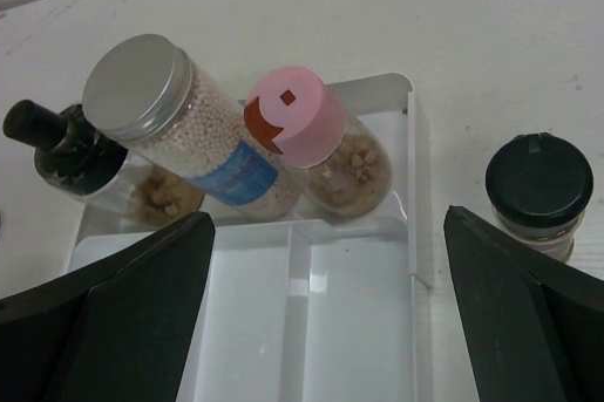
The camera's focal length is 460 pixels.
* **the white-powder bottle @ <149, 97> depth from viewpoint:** 217 mm
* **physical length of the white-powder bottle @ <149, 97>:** 154 mm
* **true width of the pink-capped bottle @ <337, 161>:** 45 mm
